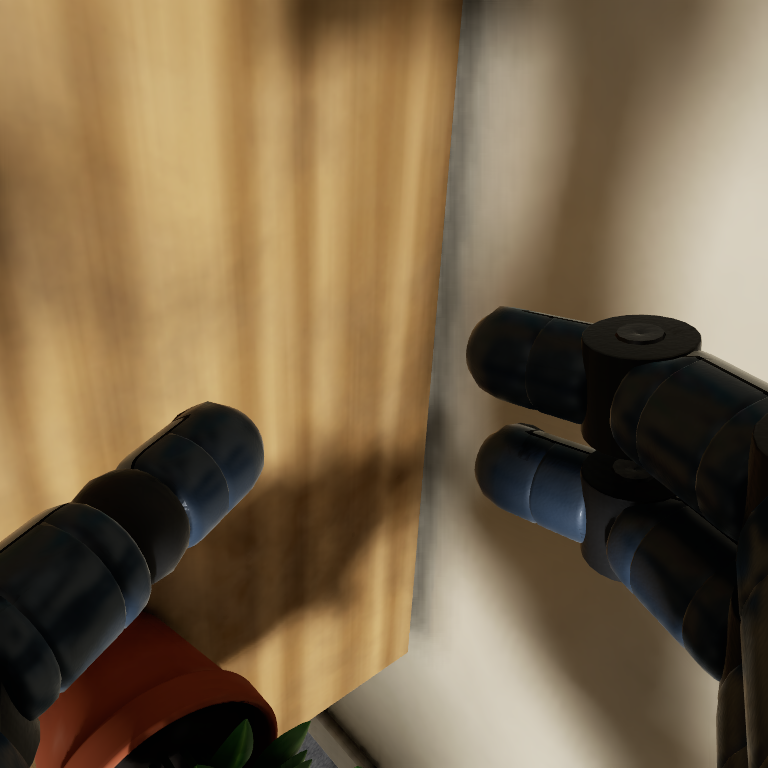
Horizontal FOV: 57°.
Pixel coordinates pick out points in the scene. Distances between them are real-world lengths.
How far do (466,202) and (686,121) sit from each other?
150mm

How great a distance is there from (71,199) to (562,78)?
0.841ft

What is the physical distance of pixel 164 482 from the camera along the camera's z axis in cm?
10.7

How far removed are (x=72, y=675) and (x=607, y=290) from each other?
360 millimetres

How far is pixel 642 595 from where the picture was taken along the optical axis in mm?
100

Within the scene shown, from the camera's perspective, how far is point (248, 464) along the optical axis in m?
0.119

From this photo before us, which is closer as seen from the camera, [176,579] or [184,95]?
[184,95]

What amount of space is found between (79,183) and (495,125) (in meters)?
0.242

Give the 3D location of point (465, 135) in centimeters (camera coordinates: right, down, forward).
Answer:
(5.1, -15.5, 44.2)

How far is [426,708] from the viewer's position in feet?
2.228

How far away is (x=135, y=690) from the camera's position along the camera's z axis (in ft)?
1.095

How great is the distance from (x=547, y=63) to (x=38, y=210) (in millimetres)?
269

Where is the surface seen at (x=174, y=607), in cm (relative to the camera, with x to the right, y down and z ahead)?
(-12.5, 13.3, 42.4)

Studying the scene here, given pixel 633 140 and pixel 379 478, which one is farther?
pixel 379 478

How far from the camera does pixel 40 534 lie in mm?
91

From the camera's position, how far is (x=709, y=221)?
0.343m

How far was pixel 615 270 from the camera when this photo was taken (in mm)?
389

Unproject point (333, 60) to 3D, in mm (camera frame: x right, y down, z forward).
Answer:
(-25, -160, 351)

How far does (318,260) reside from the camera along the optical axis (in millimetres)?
393

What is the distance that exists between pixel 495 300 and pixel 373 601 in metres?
0.262

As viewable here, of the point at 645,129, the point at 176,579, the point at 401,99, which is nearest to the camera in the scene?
the point at 645,129

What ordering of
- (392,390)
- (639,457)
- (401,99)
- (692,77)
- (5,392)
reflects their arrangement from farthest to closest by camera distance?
1. (392,390)
2. (401,99)
3. (692,77)
4. (5,392)
5. (639,457)

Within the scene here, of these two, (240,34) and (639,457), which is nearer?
(639,457)
